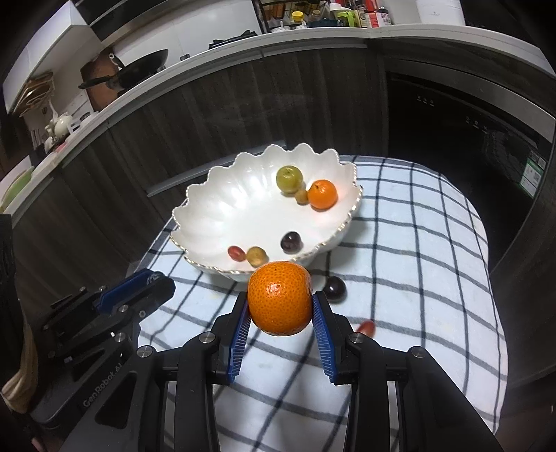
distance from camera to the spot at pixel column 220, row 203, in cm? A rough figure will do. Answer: 38 centimeters.
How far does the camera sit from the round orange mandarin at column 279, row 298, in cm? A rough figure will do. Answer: 10 centimeters.
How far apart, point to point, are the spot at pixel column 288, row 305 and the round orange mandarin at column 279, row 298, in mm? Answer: 6 millimeters.
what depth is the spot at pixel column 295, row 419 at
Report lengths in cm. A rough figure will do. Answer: 15 centimeters.
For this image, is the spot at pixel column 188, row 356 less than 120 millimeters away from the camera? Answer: Yes.
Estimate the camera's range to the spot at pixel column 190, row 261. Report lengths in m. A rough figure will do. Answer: 0.23 meters.
